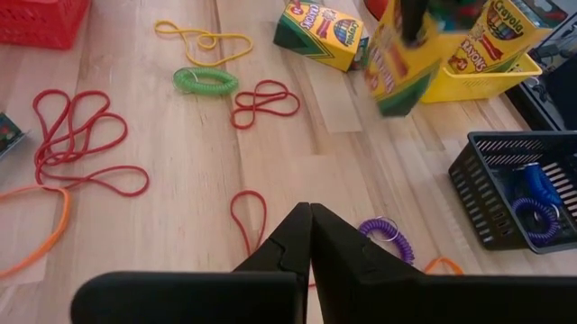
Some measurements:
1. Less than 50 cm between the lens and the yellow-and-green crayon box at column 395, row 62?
yes
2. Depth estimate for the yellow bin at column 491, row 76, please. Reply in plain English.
About 32.5 cm from the camera.
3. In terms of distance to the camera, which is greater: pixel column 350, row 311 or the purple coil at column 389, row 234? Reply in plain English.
It would be the purple coil at column 389, row 234.
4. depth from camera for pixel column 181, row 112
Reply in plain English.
27.5 cm, roughly.
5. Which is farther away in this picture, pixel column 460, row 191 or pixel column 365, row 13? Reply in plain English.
My answer is pixel column 365, row 13.
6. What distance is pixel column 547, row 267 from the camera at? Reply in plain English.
Around 28.0 cm.
